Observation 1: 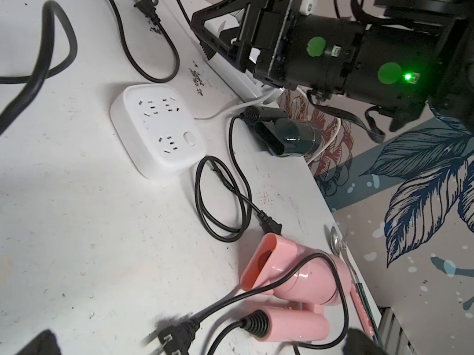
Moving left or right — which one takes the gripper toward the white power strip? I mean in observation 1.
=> Left.
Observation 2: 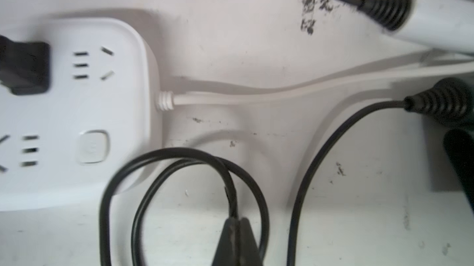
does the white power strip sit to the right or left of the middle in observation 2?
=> Left.
